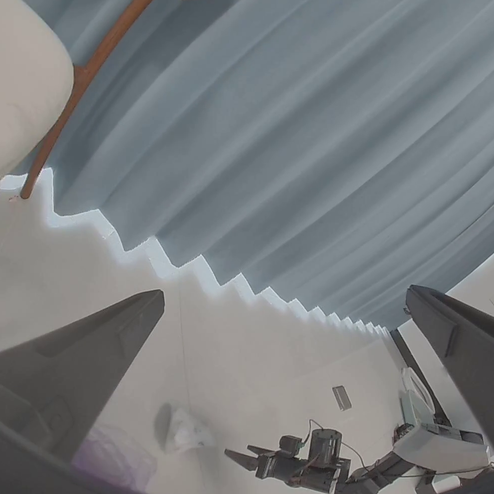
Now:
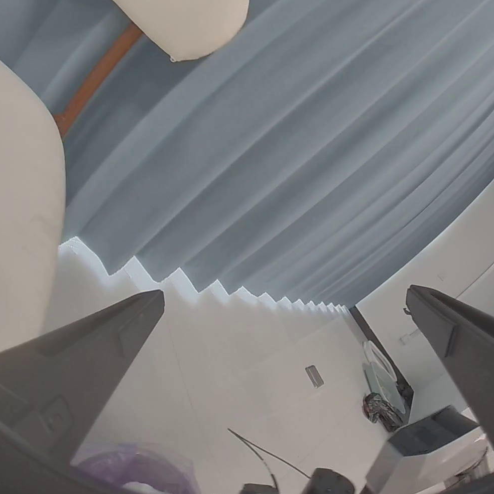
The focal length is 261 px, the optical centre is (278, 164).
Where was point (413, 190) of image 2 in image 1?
[464, 194]
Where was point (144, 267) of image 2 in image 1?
[163, 249]
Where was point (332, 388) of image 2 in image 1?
[361, 414]
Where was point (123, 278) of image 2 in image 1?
[140, 258]
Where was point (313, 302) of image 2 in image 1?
[350, 319]
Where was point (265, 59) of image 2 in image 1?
[292, 25]
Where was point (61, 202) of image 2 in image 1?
[52, 111]
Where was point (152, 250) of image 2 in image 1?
[174, 232]
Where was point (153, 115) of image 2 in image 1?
[172, 71]
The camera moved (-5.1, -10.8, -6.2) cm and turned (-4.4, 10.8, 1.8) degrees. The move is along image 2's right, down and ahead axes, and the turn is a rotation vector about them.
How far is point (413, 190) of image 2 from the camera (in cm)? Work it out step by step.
In image 1: (464, 194)
Lens distortion: too large to triangulate
Depth by eye ≈ 129.1 cm
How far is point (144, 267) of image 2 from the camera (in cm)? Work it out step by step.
In image 1: (163, 249)
Lens distortion: too large to triangulate
Depth by eye ≈ 77.3 cm
